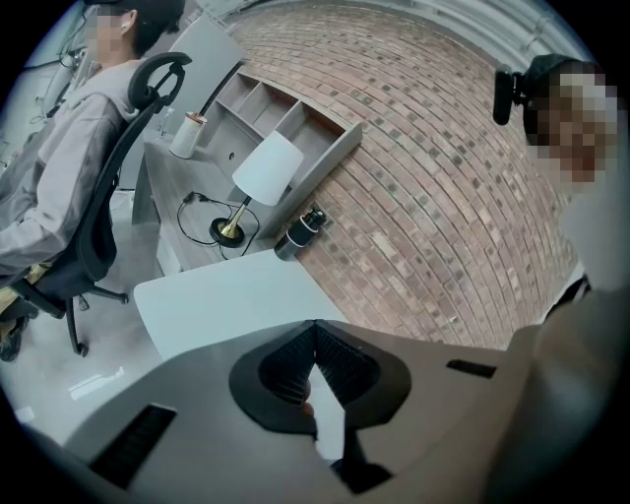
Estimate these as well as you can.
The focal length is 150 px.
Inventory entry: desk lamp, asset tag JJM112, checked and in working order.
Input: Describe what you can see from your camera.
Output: A wide-angle view shows a black-and-gold lamp with a pale shade on a desk with open shelves, beside a brick-patterned wall. A person in a light hooded top sits in a black office chair on the left, and another person wearing a dark cap is on the right. The jaws of a gripper are at the bottom of the view.
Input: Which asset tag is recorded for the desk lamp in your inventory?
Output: The desk lamp's asset tag is JJM112.
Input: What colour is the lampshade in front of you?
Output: White
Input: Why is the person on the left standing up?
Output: The person on the left isn't standing; they are sitting in an office chair.
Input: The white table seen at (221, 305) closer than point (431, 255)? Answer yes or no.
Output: Yes.
